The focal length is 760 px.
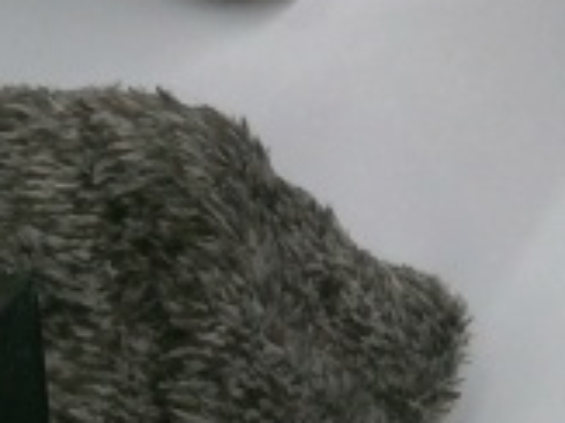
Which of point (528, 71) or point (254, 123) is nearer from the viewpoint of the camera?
point (254, 123)

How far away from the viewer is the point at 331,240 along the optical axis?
148 millimetres

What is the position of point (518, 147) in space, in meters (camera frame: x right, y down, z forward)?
(0.069, -0.018, 0.221)

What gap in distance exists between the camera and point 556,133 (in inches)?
8.90

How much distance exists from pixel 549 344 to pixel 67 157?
128 mm

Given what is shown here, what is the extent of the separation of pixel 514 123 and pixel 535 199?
2.6cm

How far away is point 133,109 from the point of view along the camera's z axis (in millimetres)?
137

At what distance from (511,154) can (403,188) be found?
37 mm

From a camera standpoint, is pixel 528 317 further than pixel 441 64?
No

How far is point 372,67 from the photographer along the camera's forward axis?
227mm

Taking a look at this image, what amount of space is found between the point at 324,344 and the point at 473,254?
0.080 m

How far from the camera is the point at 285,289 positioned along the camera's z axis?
13.4 cm

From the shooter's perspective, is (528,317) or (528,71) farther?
(528,71)

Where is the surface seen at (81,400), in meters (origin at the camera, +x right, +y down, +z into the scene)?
(-0.031, 0.029, 0.115)

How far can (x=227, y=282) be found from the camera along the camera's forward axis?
0.384ft

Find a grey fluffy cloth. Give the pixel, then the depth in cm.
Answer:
(161,365), 11.5 cm

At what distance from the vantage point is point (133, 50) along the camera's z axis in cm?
21.6

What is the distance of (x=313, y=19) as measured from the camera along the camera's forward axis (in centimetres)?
23.3
